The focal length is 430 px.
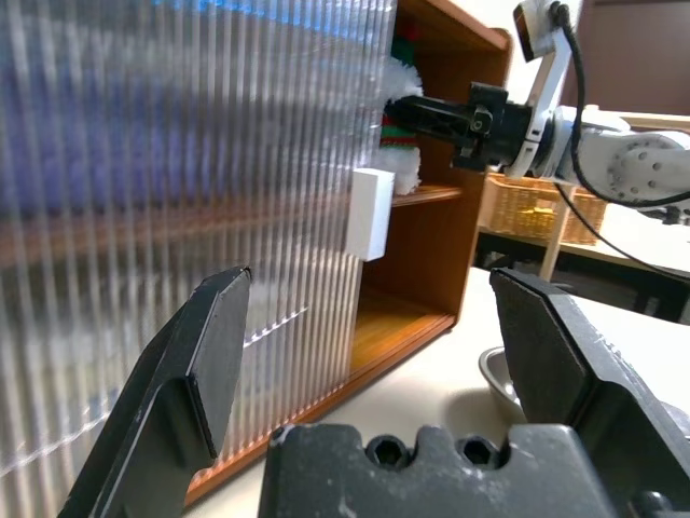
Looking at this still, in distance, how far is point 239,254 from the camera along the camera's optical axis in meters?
0.212

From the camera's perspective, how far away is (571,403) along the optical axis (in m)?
0.072

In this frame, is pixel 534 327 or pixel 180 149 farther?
pixel 180 149

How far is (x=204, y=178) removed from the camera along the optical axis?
18.5cm

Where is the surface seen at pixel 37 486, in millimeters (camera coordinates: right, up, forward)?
(-121, -89, 164)

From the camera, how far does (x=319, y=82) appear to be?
22.2cm

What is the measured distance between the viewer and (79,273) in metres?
0.155

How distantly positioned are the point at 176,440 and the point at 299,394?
231mm

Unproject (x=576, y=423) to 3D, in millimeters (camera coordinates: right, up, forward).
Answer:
(40, -28, 72)

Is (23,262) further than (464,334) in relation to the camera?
No

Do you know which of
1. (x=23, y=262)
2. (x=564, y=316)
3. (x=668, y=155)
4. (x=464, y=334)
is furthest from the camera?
(x=464, y=334)

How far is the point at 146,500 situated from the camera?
6.1 centimetres

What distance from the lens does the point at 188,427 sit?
0.071 metres

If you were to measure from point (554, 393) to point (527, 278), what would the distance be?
2.8cm

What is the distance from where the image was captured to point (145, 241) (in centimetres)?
17.1

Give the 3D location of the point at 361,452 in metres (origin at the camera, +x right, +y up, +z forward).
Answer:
(0.002, -0.027, 0.059)

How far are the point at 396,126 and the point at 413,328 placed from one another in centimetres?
21.1

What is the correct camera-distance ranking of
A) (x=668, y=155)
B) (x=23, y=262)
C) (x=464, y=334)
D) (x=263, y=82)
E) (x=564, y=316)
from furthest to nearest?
(x=464, y=334) → (x=668, y=155) → (x=263, y=82) → (x=23, y=262) → (x=564, y=316)

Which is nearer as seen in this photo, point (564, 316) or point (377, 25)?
point (564, 316)

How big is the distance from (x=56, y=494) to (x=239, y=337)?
143mm

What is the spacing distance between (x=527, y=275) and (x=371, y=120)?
0.619 feet

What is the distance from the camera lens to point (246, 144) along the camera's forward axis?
7.74 inches

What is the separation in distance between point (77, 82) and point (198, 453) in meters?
0.129
